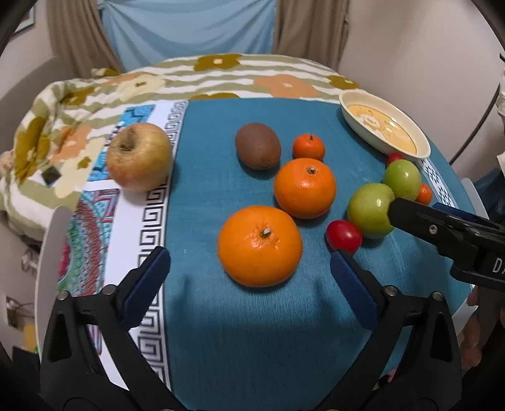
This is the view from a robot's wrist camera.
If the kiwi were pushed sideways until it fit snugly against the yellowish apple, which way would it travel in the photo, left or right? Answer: Left.
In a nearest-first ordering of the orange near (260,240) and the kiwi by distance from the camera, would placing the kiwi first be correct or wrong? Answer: Wrong.
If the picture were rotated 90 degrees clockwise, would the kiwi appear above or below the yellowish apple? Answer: Below.
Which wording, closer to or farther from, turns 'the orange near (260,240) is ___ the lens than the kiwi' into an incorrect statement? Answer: Farther from.
